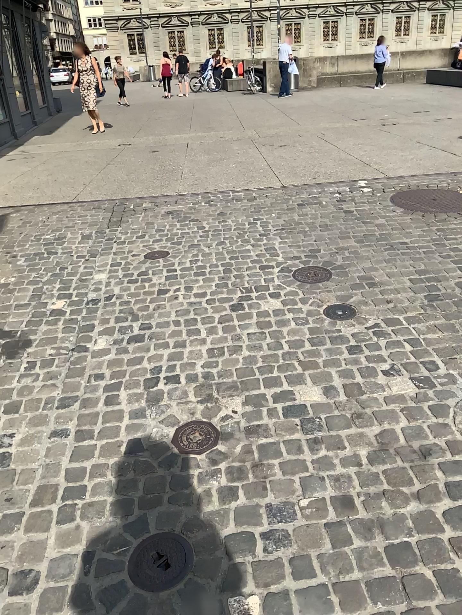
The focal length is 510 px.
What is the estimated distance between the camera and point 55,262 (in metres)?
3.79

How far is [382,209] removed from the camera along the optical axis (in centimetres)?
433

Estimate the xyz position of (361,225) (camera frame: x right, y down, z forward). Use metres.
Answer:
(1.03, -0.59, 4.04)

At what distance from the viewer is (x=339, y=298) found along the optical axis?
3066 millimetres

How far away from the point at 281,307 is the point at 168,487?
4.59 feet

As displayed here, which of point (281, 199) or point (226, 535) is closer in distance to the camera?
point (226, 535)

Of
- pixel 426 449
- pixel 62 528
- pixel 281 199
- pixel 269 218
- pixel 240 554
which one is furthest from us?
pixel 281 199

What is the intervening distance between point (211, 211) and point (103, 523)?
3284 mm

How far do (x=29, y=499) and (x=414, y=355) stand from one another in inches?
71.0

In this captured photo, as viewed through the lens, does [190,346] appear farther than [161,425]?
Yes

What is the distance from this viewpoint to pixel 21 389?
247 centimetres

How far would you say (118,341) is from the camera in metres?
2.81

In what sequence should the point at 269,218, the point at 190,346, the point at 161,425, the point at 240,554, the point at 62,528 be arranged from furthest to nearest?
the point at 269,218, the point at 190,346, the point at 161,425, the point at 62,528, the point at 240,554

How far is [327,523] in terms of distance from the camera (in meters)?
1.70

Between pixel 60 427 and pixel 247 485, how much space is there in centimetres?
88

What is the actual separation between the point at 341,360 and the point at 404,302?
694mm

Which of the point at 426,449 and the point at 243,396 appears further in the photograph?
the point at 243,396

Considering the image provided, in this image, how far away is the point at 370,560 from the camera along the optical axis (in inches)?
62.2

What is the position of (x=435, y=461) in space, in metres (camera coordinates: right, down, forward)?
(0.76, 0.60, 1.91)

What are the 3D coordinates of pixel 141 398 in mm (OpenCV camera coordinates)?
(-406, 453, 2365)

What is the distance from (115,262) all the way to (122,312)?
78 cm

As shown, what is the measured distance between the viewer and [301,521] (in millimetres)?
1715

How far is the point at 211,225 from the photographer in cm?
431
